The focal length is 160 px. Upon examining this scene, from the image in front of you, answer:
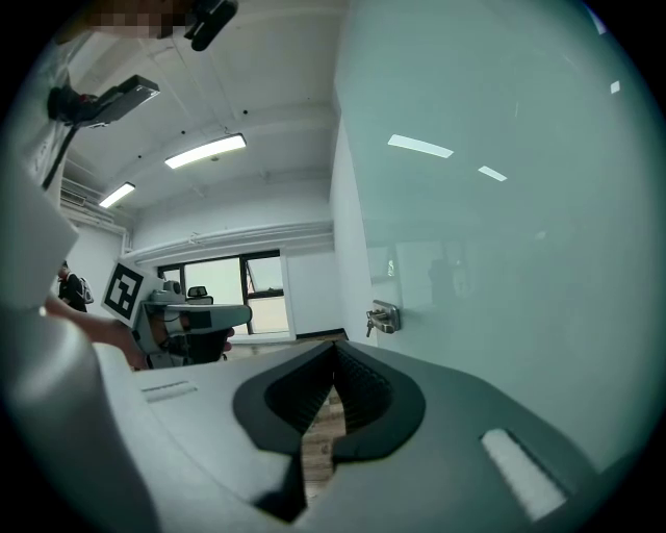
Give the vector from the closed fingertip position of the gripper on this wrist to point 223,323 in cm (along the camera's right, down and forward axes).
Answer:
(-13.1, 2.2, 5.6)

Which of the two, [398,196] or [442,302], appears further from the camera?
[398,196]

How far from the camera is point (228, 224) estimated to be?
8.131 ft

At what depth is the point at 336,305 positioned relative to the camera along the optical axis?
106.11 inches

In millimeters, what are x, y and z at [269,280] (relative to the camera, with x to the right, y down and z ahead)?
(-1277, 342, 2878)

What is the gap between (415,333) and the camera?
1.080ft

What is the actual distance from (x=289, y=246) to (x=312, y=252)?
42.1cm

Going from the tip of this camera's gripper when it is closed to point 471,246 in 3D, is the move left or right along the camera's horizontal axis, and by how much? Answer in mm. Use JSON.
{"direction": "right", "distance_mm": 190}

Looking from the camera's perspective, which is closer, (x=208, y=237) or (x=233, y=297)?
(x=208, y=237)

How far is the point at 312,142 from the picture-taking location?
6.733 ft

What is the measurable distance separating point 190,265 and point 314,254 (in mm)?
2661

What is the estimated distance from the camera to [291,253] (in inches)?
106.02

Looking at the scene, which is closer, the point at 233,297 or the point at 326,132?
the point at 326,132

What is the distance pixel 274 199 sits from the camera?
8.594ft

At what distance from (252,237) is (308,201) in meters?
1.195

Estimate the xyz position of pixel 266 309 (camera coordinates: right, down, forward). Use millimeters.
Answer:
(-1290, 885, 2760)

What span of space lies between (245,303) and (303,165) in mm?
2766

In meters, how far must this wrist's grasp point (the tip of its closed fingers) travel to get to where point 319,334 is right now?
2.798

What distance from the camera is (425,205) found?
0.256 meters

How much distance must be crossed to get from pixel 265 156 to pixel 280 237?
4.590ft

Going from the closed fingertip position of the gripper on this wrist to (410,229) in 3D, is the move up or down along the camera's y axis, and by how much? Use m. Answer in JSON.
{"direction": "up", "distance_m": 0.124}

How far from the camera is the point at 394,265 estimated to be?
1.325 ft

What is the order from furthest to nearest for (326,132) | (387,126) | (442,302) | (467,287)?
1. (326,132)
2. (387,126)
3. (442,302)
4. (467,287)

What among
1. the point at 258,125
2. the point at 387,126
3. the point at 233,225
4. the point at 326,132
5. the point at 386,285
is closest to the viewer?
the point at 387,126

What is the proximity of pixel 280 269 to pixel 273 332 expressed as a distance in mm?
1217

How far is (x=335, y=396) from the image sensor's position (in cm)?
119.4

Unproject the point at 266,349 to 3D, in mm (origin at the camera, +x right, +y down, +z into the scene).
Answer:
(-1116, 1412, 2257)
